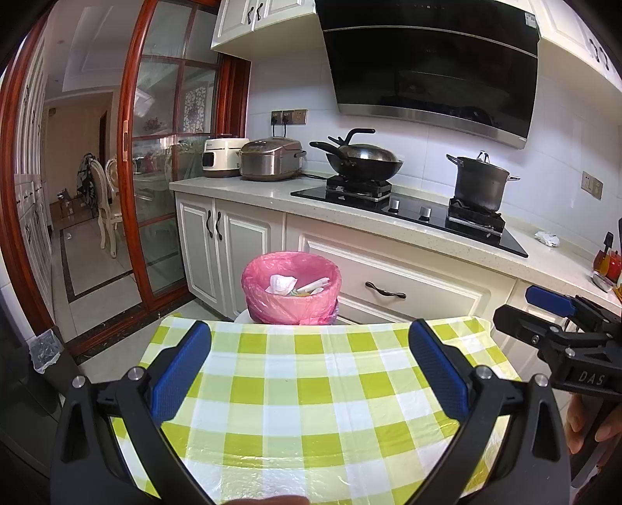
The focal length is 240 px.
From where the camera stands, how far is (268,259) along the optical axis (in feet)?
2.19

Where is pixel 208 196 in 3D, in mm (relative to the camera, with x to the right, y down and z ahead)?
(-431, -251, 935)

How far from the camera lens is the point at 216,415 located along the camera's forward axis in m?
0.29

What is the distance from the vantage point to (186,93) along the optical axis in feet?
3.56

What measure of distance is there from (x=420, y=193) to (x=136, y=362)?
1697 millimetres

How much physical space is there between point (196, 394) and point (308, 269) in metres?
0.46

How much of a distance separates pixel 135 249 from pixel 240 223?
0.74 m

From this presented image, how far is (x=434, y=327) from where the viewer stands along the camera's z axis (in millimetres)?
519

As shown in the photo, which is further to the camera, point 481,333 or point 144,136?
point 144,136

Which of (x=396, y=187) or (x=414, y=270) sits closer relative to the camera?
(x=414, y=270)

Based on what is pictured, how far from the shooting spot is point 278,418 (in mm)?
308

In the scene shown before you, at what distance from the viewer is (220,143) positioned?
1.11 m

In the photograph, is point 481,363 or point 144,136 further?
point 144,136

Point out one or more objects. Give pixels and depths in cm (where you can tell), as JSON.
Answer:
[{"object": "pink-lined bin", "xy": [291, 289]}, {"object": "checked cloth", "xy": [311, 388], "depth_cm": 36.7}]

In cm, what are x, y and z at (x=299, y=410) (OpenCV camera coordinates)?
(-1.6, 24.6, 32.5)

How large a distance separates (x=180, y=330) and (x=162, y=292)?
1.15 m

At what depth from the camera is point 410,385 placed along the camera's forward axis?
1.209 feet

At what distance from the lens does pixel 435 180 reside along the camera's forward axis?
0.99 metres
